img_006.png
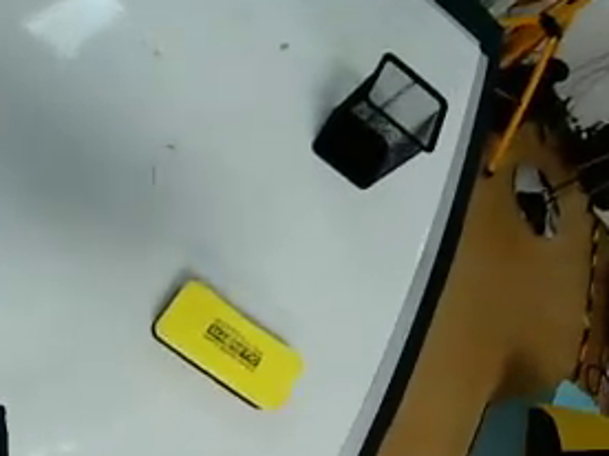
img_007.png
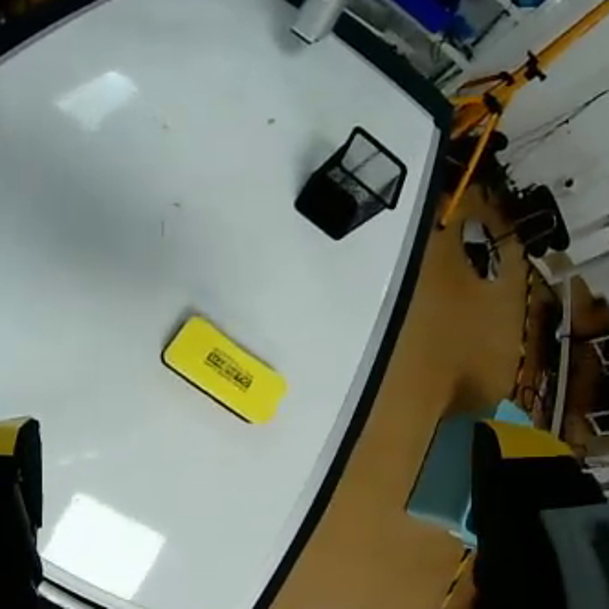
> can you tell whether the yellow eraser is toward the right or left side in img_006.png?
Left
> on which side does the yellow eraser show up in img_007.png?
Left
